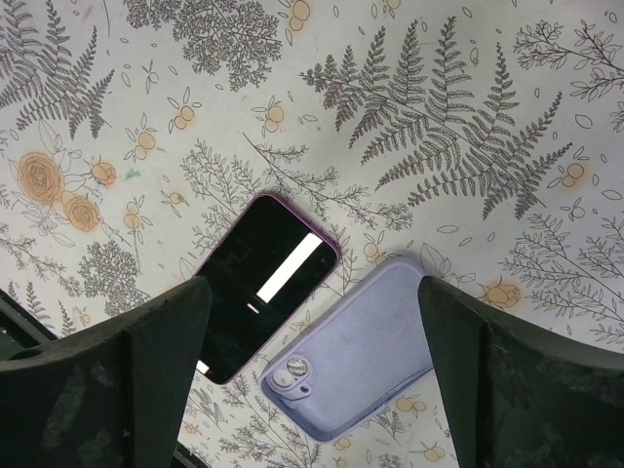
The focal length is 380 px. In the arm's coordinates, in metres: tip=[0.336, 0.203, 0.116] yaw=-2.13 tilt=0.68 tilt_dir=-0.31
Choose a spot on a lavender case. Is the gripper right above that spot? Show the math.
Lavender case: at (367, 350)
Spot straight below the gripper: (345, 234)
Offset right in the image ≈ 0.016 m
Offset up in the image ≈ -0.083 m
Image right, in the arm's axes = (cos(yaw), sin(yaw)) = (cos(-2.13), sin(-2.13)) = (-0.531, -0.848)
Image up, in the arm's axes = (-sin(yaw), cos(yaw)) = (0.848, -0.531)
Move = offset right · image right + offset up · image up = 0.016 · (-0.531, -0.848) + (-0.083) · (0.848, -0.531) = (-0.079, 0.031) m
New position = tip + move = (0.336, 0.203) + (-0.079, 0.031) = (0.257, 0.234) m
Length of the move = √((-0.079)² + 0.031²) = 0.085 m
Lined up (within 0.02 m)? 0.085 ≥ 0.02, so no
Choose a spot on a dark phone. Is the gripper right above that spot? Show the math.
Dark phone: at (271, 258)
Spot straight below the gripper: (345, 234)
Offset right in the image ≈ -0.049 m
Offset up in the image ≈ -0.018 m
Image right, in the arm's axes = (cos(yaw), sin(yaw)) = (cos(-2.13), sin(-2.13)) = (-0.531, -0.848)
Image up, in the arm's axes = (-sin(yaw), cos(yaw)) = (0.848, -0.531)
Move = offset right · image right + offset up · image up = -0.049 · (-0.531, -0.848) + (-0.018) · (0.848, -0.531) = (0.011, 0.051) m
New position = tip + move = (0.336, 0.203) + (0.011, 0.051) = (0.347, 0.254) m
Length of the move = √(0.011² + 0.051²) = 0.052 m
Lined up (within 0.02 m)? 0.052 ≥ 0.02, so no
